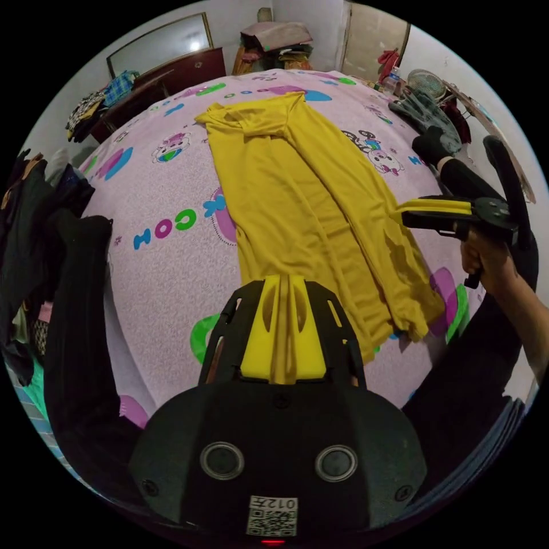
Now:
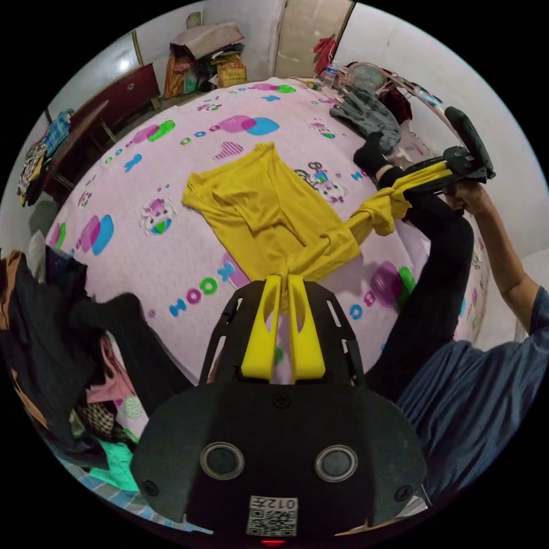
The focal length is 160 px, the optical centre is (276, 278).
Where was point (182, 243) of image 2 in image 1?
[180, 170]
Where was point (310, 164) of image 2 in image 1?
[361, 131]
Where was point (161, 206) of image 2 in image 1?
[179, 139]
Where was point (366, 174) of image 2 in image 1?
[425, 164]
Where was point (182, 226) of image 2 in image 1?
[189, 155]
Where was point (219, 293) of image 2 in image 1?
[195, 231]
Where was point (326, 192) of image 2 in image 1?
[377, 158]
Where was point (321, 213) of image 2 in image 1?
[367, 173]
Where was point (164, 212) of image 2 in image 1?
[179, 143]
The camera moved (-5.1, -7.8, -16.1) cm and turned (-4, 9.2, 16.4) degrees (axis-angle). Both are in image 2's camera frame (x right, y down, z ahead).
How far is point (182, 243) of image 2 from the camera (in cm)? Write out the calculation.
In image 1: (180, 170)
Lens distortion: too large to triangulate
Estimated depth ≈ 35.6 cm
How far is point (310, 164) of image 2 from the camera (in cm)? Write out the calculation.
In image 1: (361, 131)
Lens distortion: too large to triangulate
Estimated depth ≈ 42.9 cm
